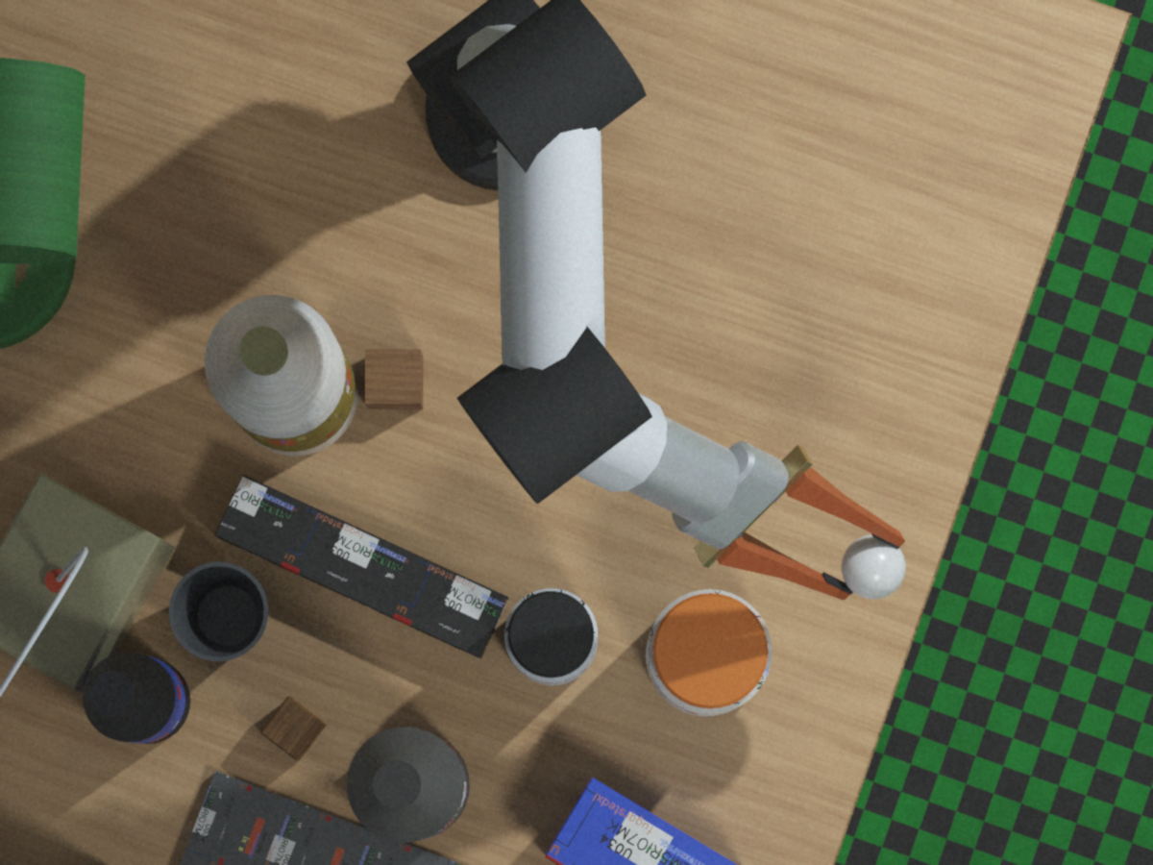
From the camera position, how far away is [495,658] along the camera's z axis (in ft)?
10.113

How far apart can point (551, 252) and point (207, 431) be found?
51.0 centimetres

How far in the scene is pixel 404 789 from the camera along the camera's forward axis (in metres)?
2.775

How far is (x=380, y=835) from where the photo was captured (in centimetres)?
288.5

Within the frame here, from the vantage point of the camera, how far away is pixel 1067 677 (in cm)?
382.3

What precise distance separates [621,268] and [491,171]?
0.117m

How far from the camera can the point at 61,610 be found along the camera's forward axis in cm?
297.5

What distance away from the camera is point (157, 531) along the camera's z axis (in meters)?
3.091

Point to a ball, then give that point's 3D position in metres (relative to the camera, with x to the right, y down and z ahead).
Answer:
[872,568], at (0.195, 0.090, 2.897)

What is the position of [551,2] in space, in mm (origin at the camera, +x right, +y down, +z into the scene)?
(-15, -261, 2670)

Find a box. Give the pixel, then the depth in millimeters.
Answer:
[361,566], 3051 millimeters

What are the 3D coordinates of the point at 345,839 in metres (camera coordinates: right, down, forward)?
(-0.161, 0.284, 3.062)

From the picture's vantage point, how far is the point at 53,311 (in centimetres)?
308.5

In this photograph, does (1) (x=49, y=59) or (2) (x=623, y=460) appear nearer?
(2) (x=623, y=460)

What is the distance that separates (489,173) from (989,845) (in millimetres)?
1004

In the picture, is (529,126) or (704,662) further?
(704,662)

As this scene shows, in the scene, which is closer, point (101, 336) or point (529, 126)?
point (529, 126)

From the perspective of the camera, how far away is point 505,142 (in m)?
2.645

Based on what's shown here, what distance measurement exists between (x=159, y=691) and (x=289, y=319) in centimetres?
27.6
